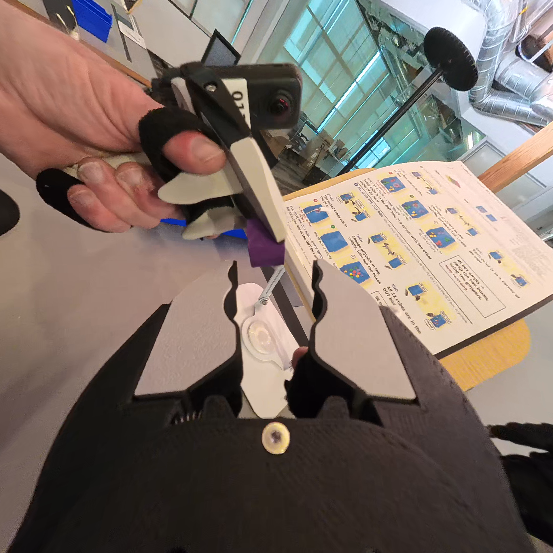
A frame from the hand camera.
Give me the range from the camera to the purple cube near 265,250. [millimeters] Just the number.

125

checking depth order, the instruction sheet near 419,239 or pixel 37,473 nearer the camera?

pixel 37,473

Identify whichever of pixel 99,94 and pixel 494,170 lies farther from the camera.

pixel 494,170

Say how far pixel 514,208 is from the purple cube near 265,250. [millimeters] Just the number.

4106

